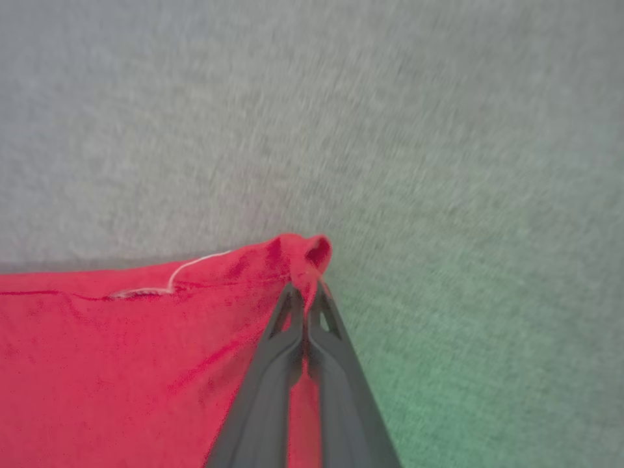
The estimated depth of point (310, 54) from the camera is 13 centimetres.
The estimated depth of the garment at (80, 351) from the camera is 11 centimetres.
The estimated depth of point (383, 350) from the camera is 11 centimetres.
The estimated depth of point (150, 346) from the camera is 11 centimetres.
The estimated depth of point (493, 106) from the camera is 12 centimetres.
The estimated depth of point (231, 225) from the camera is 12 centimetres.
